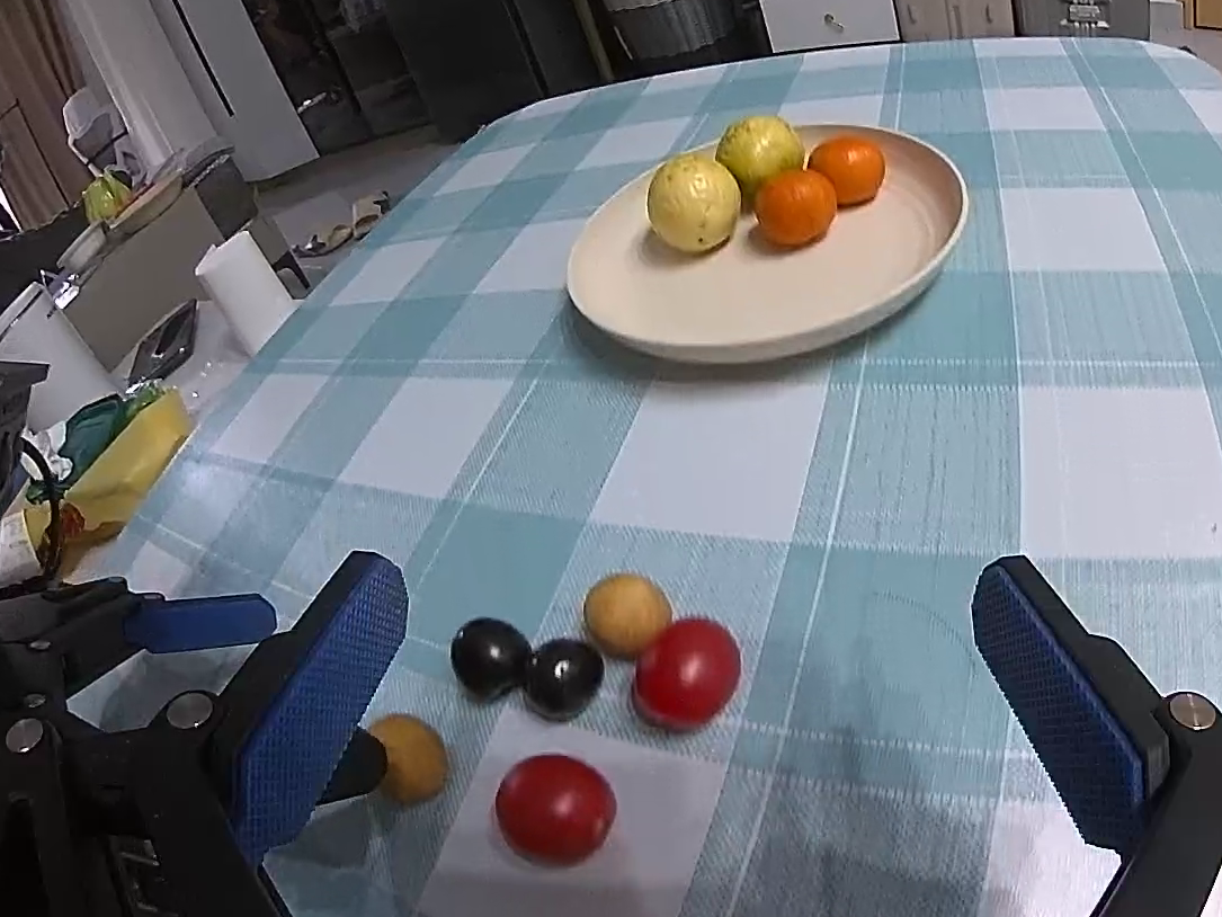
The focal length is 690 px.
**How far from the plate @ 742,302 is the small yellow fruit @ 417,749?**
Roughly 22.6cm

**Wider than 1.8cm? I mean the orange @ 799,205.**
Yes

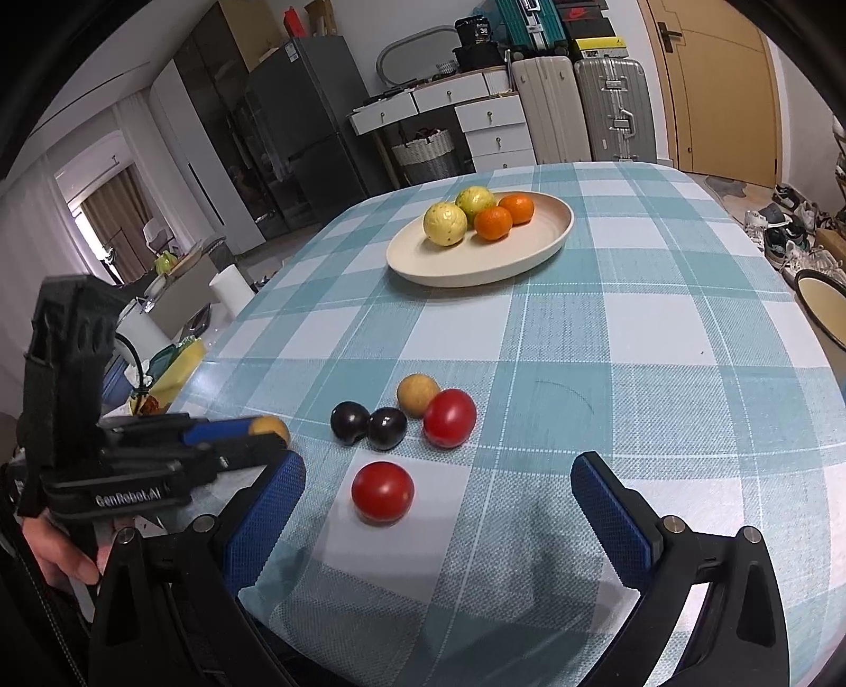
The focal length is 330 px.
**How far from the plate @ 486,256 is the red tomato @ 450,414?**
Roughly 19.2cm

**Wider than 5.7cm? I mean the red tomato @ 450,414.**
No

